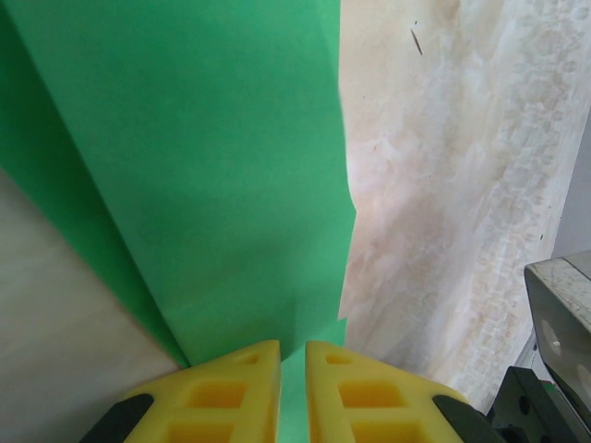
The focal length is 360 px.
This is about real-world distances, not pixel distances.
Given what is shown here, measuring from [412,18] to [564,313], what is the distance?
0.091 meters

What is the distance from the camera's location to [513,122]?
0.664ft

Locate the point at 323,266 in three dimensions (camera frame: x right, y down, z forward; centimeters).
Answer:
(1.0, 1.2, 10.2)

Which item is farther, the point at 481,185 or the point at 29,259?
the point at 481,185

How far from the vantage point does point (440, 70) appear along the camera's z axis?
125mm

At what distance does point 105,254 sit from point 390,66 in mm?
88

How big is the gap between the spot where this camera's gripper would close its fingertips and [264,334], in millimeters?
10

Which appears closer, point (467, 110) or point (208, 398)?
point (208, 398)

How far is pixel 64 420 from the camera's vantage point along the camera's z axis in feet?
0.198

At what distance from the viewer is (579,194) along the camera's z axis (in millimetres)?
479

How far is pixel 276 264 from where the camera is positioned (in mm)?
88

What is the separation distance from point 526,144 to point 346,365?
0.753ft

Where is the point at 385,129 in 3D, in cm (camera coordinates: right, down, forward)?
(2.9, -2.9, 10.9)

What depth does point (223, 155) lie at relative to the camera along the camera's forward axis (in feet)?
0.230

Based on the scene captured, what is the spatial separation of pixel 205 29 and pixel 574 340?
0.373ft

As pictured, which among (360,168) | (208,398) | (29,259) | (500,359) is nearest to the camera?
(29,259)

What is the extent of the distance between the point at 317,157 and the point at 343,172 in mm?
12

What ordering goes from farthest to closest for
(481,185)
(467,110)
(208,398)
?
1. (481,185)
2. (467,110)
3. (208,398)

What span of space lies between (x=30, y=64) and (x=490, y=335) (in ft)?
1.128

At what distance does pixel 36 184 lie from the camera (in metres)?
0.049

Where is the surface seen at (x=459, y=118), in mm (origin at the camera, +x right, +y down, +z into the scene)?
(69, -43, 146)

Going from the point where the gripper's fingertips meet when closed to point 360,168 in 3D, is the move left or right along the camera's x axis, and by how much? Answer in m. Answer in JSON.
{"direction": "right", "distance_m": 0.020}

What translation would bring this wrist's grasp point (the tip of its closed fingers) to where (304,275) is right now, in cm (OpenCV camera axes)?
(0.3, -2.1, 0.3)

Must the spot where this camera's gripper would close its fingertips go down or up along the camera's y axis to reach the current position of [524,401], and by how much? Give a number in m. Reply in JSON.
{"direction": "down", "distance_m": 0.026}

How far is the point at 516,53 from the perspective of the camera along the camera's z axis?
0.178m

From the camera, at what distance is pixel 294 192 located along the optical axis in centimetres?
8.7

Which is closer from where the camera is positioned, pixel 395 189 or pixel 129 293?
pixel 129 293
